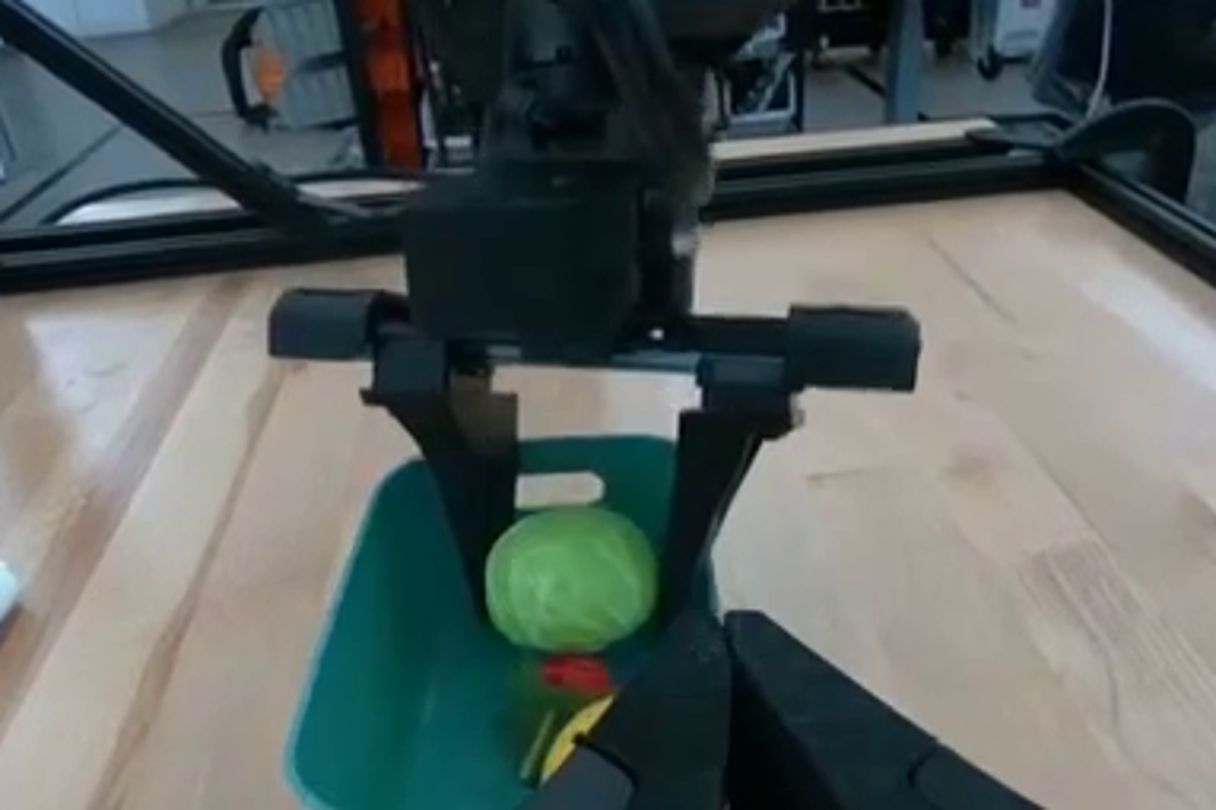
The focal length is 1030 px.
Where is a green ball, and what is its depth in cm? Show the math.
Pixel: (573, 557)
Endpoints: (487, 579), (655, 579)
Apparent span = 655 - 487 = 168 px
Physical span ≈ 4.8 cm
Distance = focal length * physical span / apparent span = 1030 * 4.8 / 168 = 29.4 cm
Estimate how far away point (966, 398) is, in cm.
46.9
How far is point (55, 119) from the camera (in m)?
3.531
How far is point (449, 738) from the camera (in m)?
0.311
